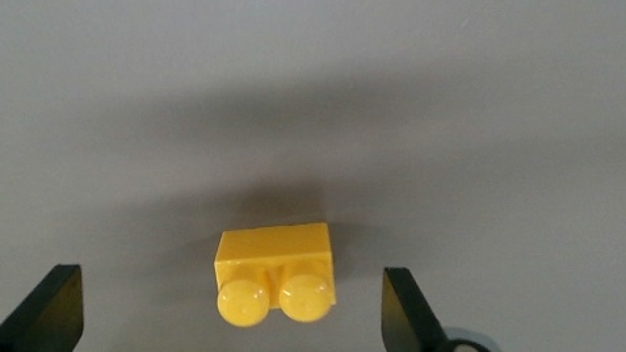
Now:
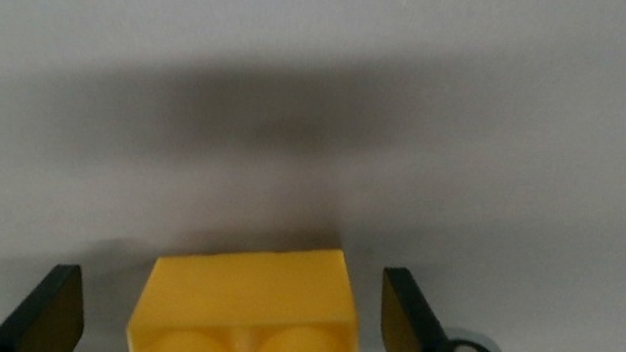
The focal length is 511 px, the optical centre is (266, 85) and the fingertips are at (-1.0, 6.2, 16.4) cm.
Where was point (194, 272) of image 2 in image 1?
[244, 237]
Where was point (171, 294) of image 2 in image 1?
[234, 248]
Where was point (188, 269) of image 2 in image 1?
[241, 235]
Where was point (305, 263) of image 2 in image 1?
[305, 228]
